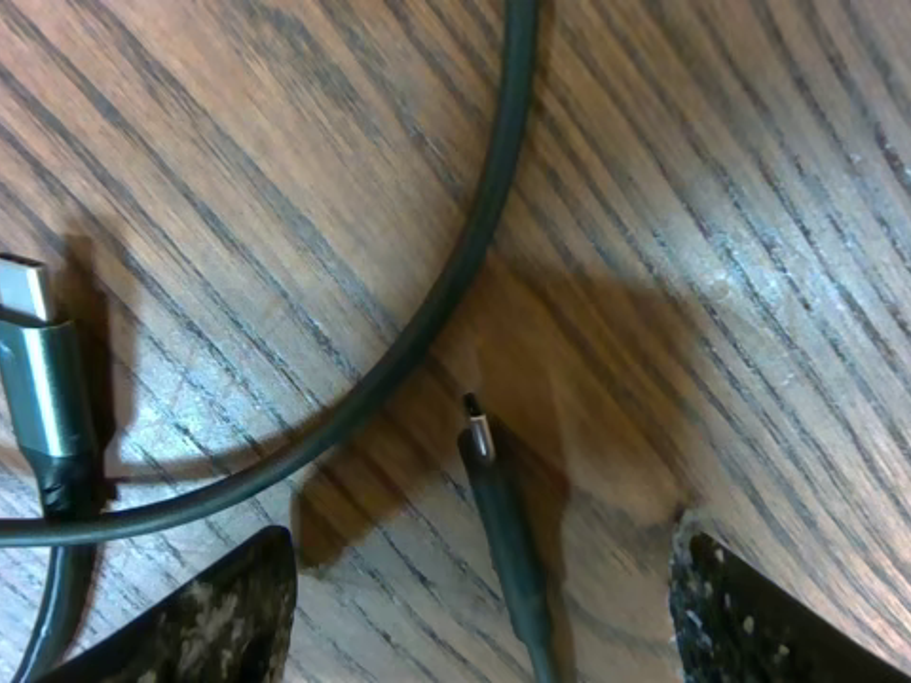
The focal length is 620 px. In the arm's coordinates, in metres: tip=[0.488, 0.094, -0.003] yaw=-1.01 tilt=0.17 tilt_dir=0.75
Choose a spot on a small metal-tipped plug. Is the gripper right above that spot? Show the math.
Small metal-tipped plug: at (477, 435)
Going straight down, the gripper lands at: (481, 558)
Offset right in the image ~ -0.001 m
Offset up in the image ~ 0.021 m
Image right, in the arm's axes = (cos(yaw), sin(yaw)) = (cos(-1.01), sin(-1.01)) = (0.532, -0.847)
Image up, in the arm's axes = (-sin(yaw), cos(yaw)) = (0.847, 0.532)
Move = offset right * image right + offset up * image up = -0.001 * (0.532, -0.847) + 0.021 * (0.847, 0.532) = (0.017, 0.012) m
Goal = tip + move = (0.488, 0.094) + (0.017, 0.012) = (0.505, 0.106) m
Length of the move = sqrt(0.017**2 + 0.012**2) = 0.021 m
Lined up (within 0.02 m)? 0.021 >= 0.02, so no
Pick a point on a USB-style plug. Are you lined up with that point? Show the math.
USB-style plug: at (40, 370)
Going straight down, the gripper lands at: (481, 558)
Offset right in the image ~ -0.059 m
Offset up in the image ~ 0.031 m
Image right, in the arm's axes = (cos(yaw), sin(yaw)) = (cos(-1.01), sin(-1.01)) = (0.532, -0.847)
Image up, in the arm's axes = (-sin(yaw), cos(yaw)) = (0.847, 0.532)
Move = offset right * image right + offset up * image up = -0.059 * (0.532, -0.847) + 0.031 * (0.847, 0.532) = (-0.005, 0.066) m
Goal = tip + move = (0.488, 0.094) + (-0.005, 0.066) = (0.483, 0.160) m
Length of the move = sqrt((-0.005)**2 + 0.066**2) = 0.066 m
Lined up (within 0.02 m)? 0.066 >= 0.02, so no
